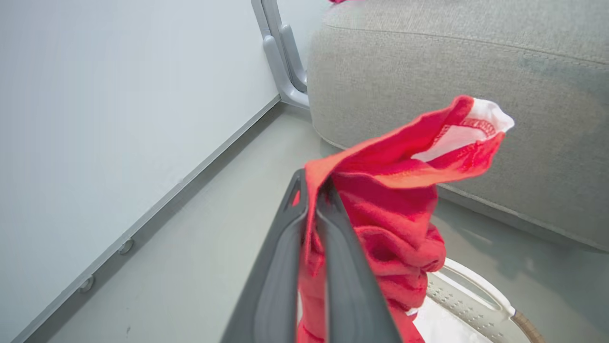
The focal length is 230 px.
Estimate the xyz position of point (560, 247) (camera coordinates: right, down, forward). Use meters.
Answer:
(0.485, 0.128, 0.407)

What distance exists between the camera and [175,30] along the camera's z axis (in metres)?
0.43

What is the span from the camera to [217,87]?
0.55m

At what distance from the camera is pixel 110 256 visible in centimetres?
51.5

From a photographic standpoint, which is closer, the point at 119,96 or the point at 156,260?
the point at 119,96

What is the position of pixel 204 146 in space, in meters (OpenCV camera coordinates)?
(-0.259, -0.090, 0.593)

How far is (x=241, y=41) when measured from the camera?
0.55 meters

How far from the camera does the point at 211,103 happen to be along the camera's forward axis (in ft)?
1.83

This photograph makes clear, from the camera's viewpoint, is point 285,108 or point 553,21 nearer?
point 553,21

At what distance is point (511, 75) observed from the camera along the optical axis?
234mm

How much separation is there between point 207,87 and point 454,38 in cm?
49.0

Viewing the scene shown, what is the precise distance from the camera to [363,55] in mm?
320

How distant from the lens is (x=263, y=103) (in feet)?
2.25

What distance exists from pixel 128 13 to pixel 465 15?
50.5cm

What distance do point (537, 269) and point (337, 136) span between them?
0.44 meters

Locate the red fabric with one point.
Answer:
(395, 215)

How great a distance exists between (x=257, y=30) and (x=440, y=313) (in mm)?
695
